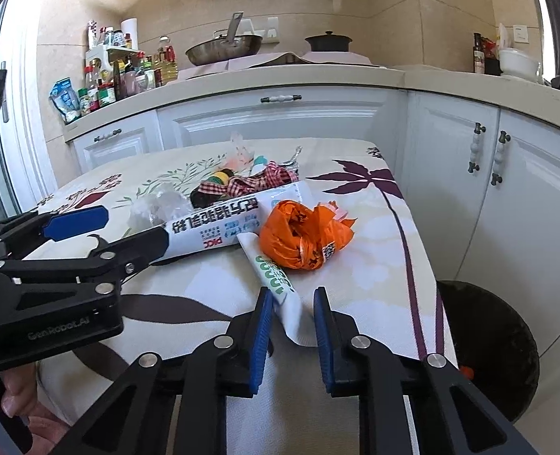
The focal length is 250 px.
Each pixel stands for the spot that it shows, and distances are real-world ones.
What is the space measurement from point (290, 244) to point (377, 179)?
7.15 inches

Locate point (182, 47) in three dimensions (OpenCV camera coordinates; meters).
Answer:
(-0.519, -0.928, 0.967)

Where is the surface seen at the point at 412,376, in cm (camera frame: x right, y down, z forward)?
(4.2, 4.8, 6.2)

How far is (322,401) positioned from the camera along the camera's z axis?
83mm

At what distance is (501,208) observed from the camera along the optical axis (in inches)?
14.38

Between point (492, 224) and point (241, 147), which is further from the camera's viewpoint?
point (492, 224)

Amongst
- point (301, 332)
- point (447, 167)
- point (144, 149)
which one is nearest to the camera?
point (301, 332)

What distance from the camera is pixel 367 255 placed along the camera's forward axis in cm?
15.8

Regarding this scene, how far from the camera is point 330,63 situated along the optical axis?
0.61 m

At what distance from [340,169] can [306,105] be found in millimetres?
477

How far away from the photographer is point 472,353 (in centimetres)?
29.9

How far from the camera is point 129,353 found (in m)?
0.10

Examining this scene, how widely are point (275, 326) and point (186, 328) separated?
49 millimetres

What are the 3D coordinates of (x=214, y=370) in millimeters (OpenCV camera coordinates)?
(-20, 42, 64)

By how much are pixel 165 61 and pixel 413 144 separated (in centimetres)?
103.0

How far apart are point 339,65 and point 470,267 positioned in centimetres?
65.8

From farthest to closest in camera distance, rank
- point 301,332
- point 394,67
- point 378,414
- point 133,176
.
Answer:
point 394,67, point 133,176, point 301,332, point 378,414

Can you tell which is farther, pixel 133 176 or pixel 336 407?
pixel 133 176

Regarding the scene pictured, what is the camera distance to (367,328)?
0.361 feet

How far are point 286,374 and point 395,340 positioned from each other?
5.4 centimetres

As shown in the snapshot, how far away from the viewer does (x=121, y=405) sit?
47 mm

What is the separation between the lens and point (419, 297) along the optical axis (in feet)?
0.40
